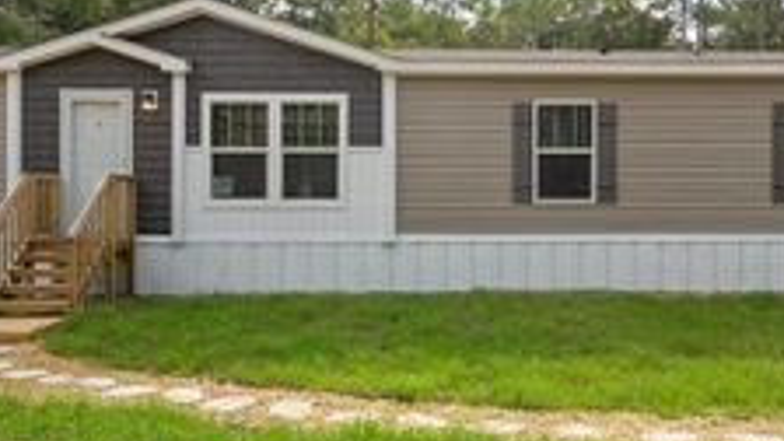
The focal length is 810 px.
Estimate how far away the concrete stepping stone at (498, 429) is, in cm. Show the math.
Edge pixels: (479, 424), (525, 431)
Physical size ≈ 27.1 cm
Size in the image = √((525 − 479)² + (431 − 424)²) = 47 px
Distance from the camera = focal length × physical size ÷ size in the image = 810 × 27.1 ÷ 47 = 467.0 cm
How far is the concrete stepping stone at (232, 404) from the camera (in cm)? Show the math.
Edge pixels: (199, 404), (256, 404)
Physical size ≈ 37.0 cm
Size in the image = 256 − 199 = 57 px
Distance from the camera = focal length × physical size ÷ size in the image = 810 × 37.0 ÷ 57 = 525.8 cm
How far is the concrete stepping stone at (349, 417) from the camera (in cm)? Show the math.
Edge pixels: (325, 417), (373, 417)
Physical size ≈ 29.5 cm
Size in the image = 373 − 325 = 48 px
Distance from the camera = focal length × physical size ÷ size in the image = 810 × 29.5 ÷ 48 = 497.8 cm
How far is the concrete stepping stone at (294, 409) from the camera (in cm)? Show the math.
Edge pixels: (268, 409), (314, 409)
Physical size ≈ 29.4 cm
Size in the image = 314 − 268 = 46 px
Distance from the camera = focal length × physical size ÷ size in the image = 810 × 29.4 ÷ 46 = 517.7 cm
